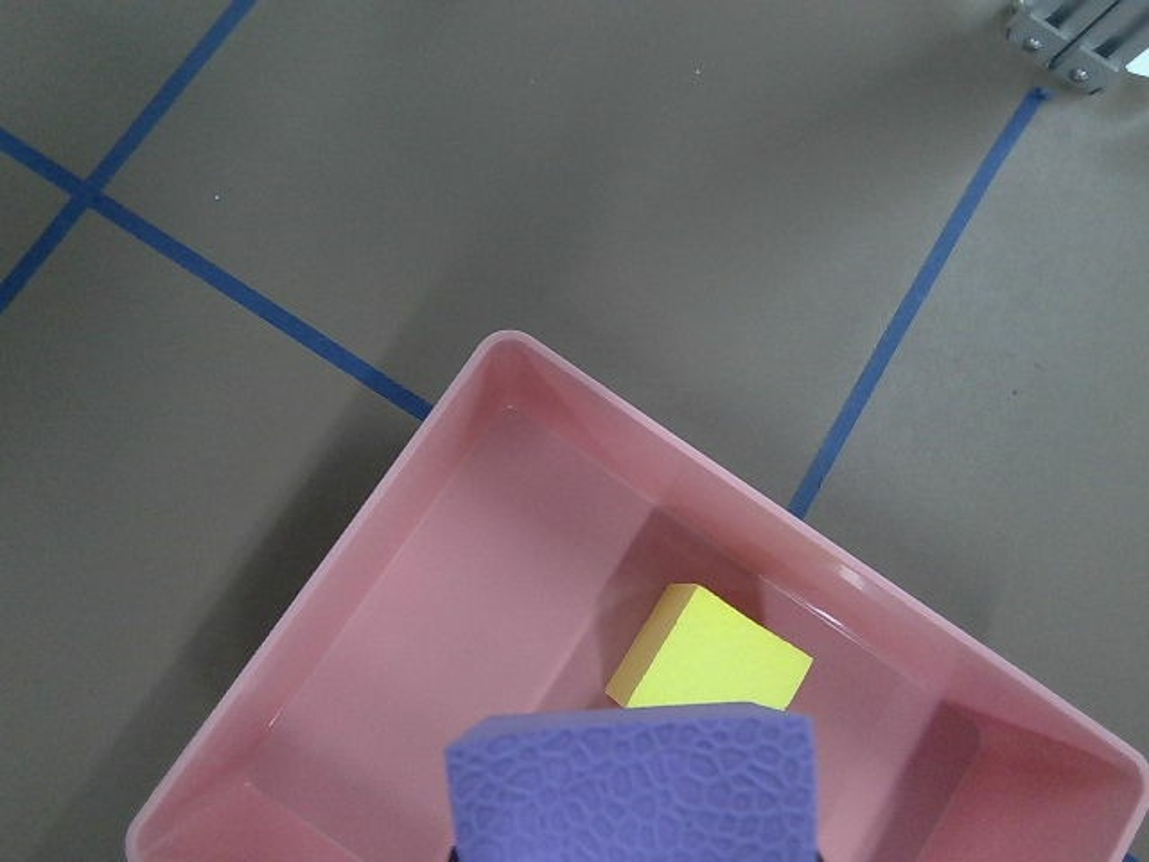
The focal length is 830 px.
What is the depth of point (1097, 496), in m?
0.453
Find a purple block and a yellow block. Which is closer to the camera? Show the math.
Purple block: pixel (711, 782), depth ≈ 12.6 cm
Yellow block: pixel (695, 654), depth ≈ 36.0 cm
Comparison: 12.6 < 36.0
Closer to the camera: purple block
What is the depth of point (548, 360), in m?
0.336
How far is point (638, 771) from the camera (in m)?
0.127
